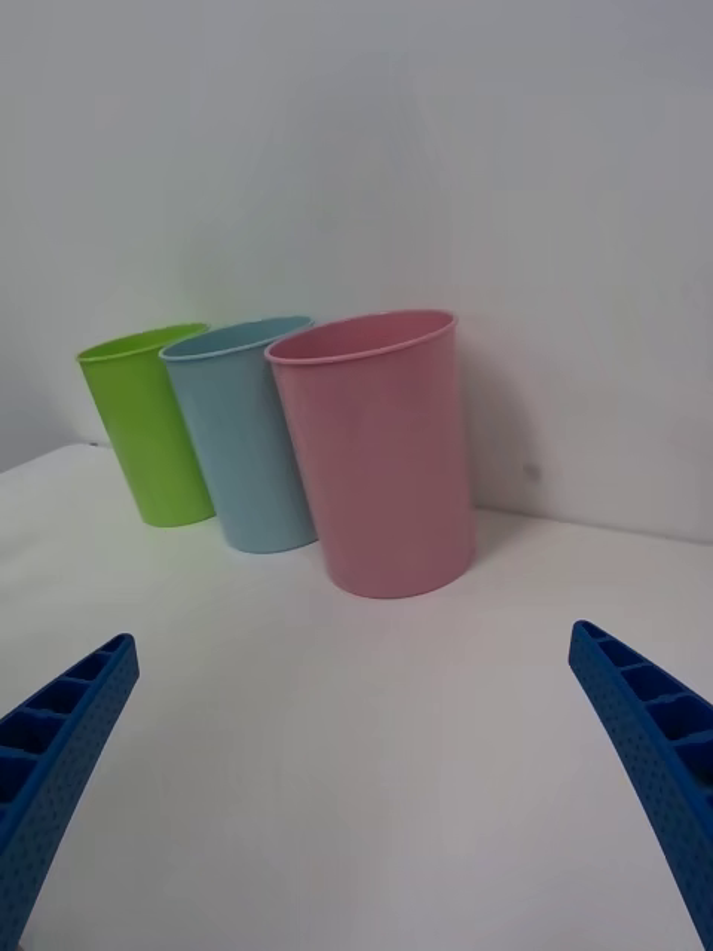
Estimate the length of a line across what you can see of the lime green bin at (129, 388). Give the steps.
True size ≈ 26.3 cm
Edges: (140, 334), (181, 523)
Apparent size = √((181 − 140)² + (523 − 334)²) = 193 px
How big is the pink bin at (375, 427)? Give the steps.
True size ≈ 26.3 cm
Edges: (359, 317), (381, 596)
Apparent size = √((381 − 359)² + (596 − 317)²) = 280 px
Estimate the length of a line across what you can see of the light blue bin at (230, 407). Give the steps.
True size ≈ 25.8 cm
Edges: (236, 325), (239, 549)
Apparent size = √((239 − 236)² + (549 − 325)²) = 224 px
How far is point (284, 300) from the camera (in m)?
0.682
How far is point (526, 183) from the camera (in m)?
0.471
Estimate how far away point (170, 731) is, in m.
0.422
